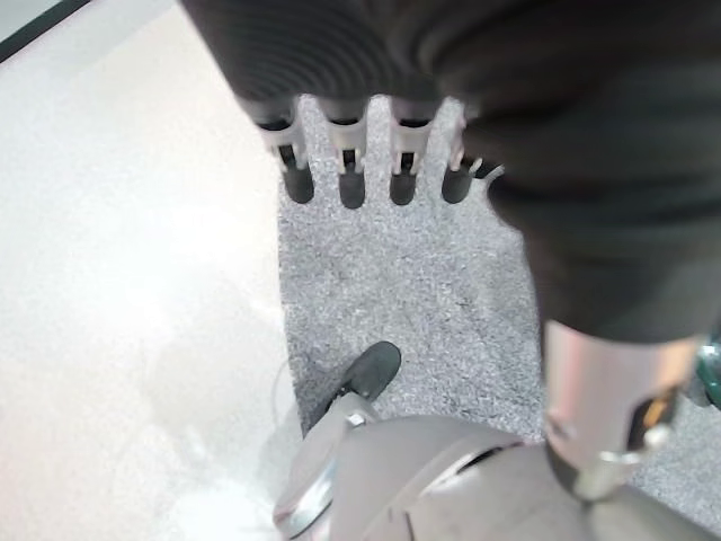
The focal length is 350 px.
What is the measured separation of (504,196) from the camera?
0.207ft

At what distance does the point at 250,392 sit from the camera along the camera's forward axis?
0.609 meters

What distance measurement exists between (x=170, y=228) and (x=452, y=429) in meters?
0.675

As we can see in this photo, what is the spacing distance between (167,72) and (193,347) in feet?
1.949

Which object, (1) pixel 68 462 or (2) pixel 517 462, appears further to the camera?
(1) pixel 68 462

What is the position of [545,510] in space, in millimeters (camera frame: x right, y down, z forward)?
(52, 65, 104)

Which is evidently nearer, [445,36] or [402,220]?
[445,36]

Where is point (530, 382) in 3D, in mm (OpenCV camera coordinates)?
(284, 162, 618)

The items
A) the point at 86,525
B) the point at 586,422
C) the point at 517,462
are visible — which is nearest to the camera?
the point at 586,422

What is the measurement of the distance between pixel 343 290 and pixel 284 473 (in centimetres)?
32.4

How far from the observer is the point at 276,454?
589 millimetres

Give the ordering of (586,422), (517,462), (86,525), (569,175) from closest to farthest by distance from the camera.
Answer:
(569,175), (586,422), (517,462), (86,525)

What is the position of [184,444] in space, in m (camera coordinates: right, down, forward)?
(-0.308, 0.259, 0.591)

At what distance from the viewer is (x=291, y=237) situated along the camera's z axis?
670mm

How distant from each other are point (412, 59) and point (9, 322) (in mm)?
868

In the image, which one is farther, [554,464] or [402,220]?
[402,220]

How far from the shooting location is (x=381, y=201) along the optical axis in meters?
0.688

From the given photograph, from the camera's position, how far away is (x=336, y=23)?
0.065m

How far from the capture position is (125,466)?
0.583m

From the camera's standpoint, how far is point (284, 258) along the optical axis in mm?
660

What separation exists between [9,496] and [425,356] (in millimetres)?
731

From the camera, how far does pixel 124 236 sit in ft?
2.198

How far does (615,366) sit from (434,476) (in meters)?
0.110
